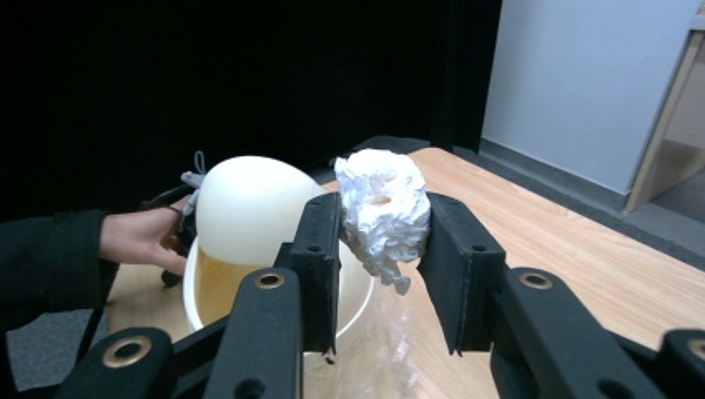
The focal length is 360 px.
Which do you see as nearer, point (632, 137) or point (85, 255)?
point (85, 255)

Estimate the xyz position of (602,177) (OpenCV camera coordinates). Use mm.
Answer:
(1035, -91, 1481)

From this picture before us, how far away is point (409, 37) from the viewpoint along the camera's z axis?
1565 millimetres

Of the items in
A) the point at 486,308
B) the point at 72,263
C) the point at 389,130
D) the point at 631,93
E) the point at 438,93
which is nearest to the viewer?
the point at 486,308

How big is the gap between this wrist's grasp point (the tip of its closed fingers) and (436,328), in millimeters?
305

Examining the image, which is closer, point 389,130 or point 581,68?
point 581,68

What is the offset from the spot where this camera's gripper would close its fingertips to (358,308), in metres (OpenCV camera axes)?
(-0.005, 0.063, 0.116)

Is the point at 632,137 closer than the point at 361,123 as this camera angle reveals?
Yes

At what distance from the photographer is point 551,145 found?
161.8 cm

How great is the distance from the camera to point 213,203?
21.7cm

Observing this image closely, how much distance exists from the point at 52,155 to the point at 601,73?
188.1cm

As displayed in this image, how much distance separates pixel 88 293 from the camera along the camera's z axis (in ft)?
1.11

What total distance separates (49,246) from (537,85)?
174.1cm

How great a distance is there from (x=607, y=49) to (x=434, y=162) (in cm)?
109.7

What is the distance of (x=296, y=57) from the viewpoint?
4.471 feet

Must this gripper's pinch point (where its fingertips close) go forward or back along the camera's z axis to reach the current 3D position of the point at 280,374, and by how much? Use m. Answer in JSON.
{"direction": "back", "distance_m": 0.064}

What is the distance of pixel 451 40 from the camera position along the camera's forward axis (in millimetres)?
1461

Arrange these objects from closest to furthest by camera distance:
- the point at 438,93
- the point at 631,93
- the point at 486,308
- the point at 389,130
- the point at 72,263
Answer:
the point at 486,308 < the point at 72,263 < the point at 631,93 < the point at 438,93 < the point at 389,130

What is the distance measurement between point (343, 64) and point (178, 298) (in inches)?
49.44

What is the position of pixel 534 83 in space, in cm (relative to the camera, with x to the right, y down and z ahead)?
(80.3, -50.6, 158.0)

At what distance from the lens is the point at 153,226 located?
1.252ft

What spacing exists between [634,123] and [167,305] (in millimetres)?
1587

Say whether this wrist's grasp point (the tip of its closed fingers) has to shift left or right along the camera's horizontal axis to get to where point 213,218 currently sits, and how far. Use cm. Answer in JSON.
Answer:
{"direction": "left", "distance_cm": 9.2}

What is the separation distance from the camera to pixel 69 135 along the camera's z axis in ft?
3.49

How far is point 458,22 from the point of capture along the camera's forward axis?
1.43 meters

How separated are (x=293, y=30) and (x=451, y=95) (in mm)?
725

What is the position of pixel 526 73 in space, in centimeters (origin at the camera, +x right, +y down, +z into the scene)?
(77.4, -55.6, 159.7)
